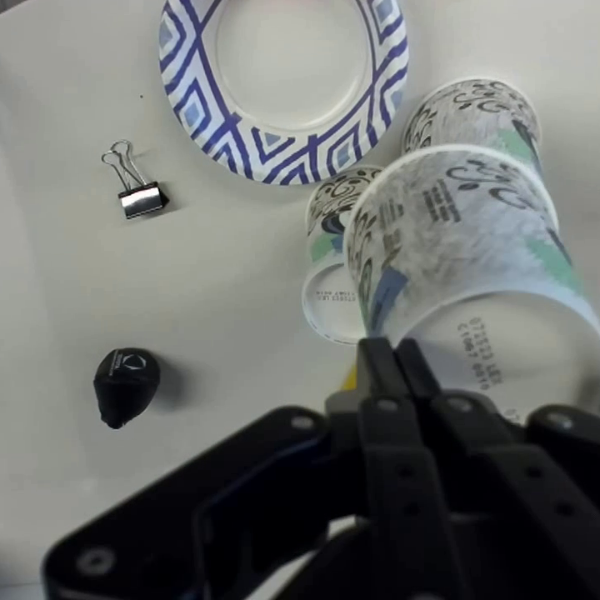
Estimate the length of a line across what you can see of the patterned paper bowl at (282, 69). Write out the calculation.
Actual size ≈ 14.8 cm
Edge pixels: (165, 92), (402, 92)
Size in pixels = 402 − 165 = 237 px
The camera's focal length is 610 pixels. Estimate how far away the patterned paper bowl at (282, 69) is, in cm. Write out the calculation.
Depth = focal length × actual size / size in pixels = 610 × 14.8 / 237 = 38.1 cm
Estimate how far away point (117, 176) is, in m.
0.468
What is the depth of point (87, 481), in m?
0.684
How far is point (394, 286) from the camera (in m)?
0.189
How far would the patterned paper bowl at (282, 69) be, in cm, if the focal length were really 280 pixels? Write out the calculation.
Depth = focal length × actual size / size in pixels = 280 × 14.8 / 237 = 17.5 cm
